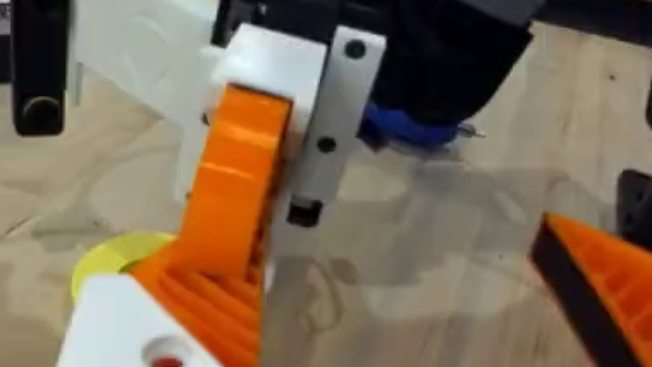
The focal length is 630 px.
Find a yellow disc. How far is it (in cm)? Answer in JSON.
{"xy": [107, 261], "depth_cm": 38.2}
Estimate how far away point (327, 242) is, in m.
0.443
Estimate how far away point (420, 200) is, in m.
0.497
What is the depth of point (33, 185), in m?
0.463
